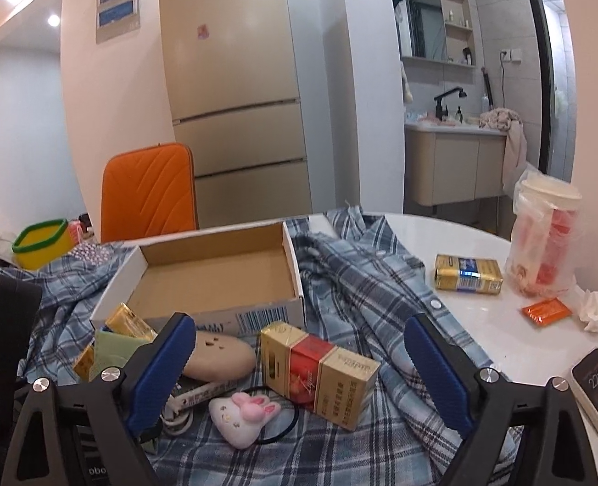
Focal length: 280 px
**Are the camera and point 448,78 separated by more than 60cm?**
Yes

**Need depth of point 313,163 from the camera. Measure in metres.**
1.671m

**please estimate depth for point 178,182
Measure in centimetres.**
54.5cm

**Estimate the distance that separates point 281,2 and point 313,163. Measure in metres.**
0.987m

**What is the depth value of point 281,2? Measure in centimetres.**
81.5cm

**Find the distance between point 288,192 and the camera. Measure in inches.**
46.3in

